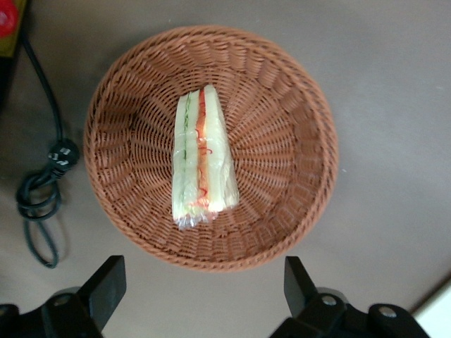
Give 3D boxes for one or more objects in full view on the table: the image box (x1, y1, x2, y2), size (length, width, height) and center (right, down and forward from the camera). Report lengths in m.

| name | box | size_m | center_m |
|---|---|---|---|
| black power cable | [16, 34, 80, 268] | [0.307, 0.094, 0.029] | [-0.246, -0.013, 0.375] |

